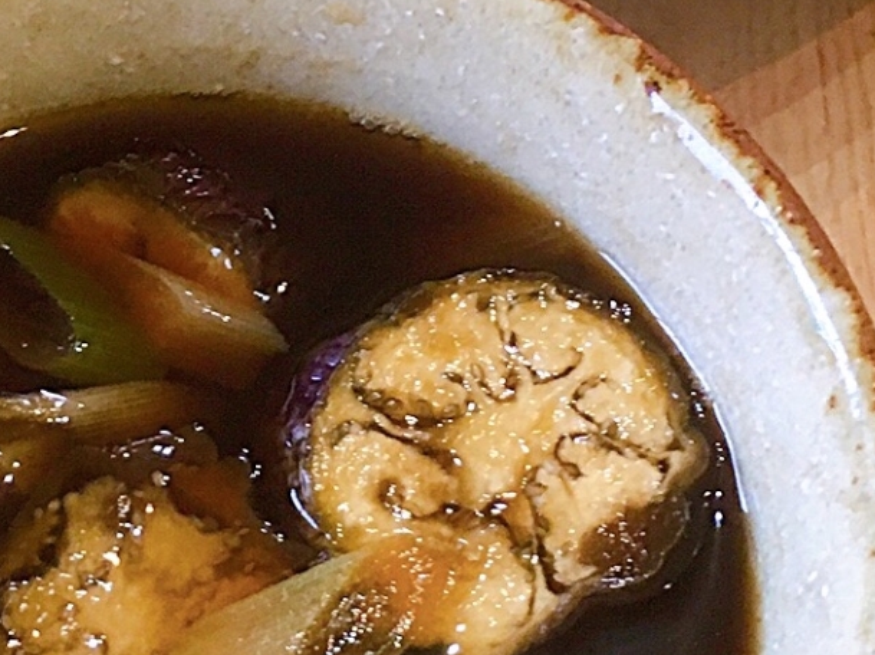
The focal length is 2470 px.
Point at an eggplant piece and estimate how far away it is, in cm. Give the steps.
Pixel: (503, 446)
Opposite edges: (308, 379), (684, 512)
Size in pixels = √((684 - 308)² + (512 - 379)²) = 399 px
Physical size ≈ 3.8 cm
Depth = focal length · physical size / size in pixels = 2470 · 3.8 / 399 = 23.5 cm
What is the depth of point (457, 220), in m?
0.243
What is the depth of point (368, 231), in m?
0.246
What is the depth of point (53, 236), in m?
0.246
